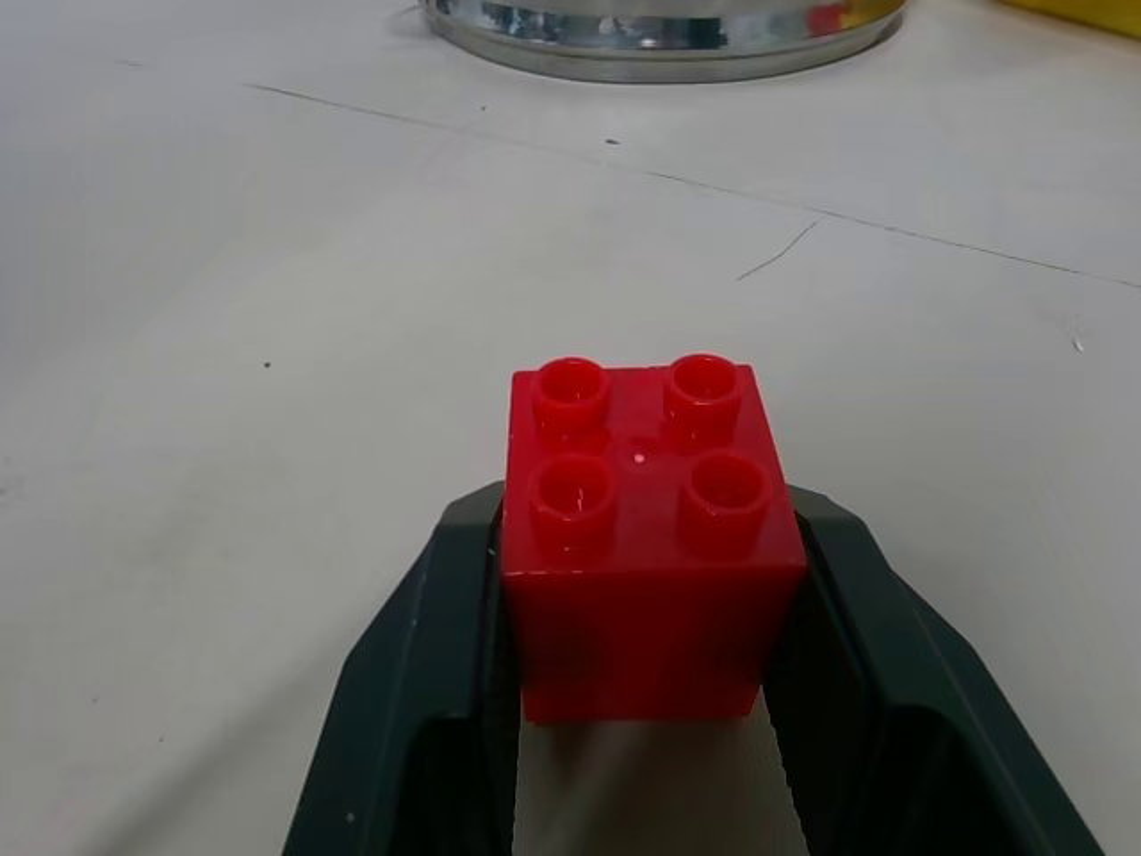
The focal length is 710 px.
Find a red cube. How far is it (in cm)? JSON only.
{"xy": [651, 551], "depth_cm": 6.9}
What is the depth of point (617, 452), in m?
0.08
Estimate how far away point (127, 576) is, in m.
0.12
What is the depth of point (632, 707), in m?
0.09
